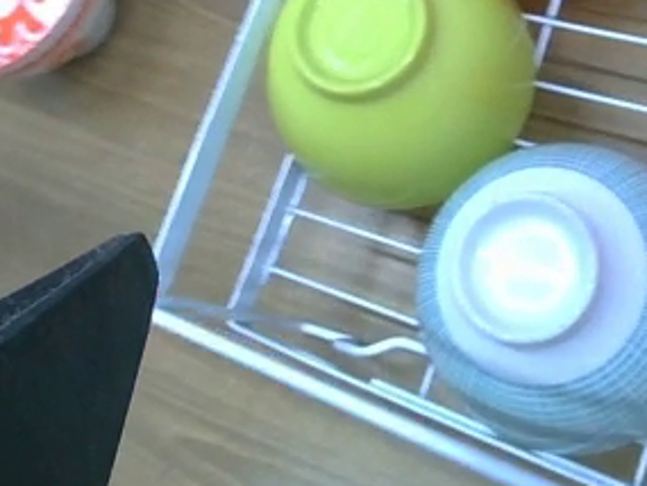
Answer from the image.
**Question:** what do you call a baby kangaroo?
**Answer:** a joey

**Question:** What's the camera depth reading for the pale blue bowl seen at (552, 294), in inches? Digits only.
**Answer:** 10.6

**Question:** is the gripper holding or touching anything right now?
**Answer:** no, nothing that i can see

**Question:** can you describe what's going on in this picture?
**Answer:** a white wire rack sits on a wooden surface with a lime-green bowl and a pale blue and white bowl upside down in it. a dark gripper finger pokes in from the lower left, and part of a round red and white object shows in the top left corner.

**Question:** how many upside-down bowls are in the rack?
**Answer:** there are two upside-down bowls in the rack.

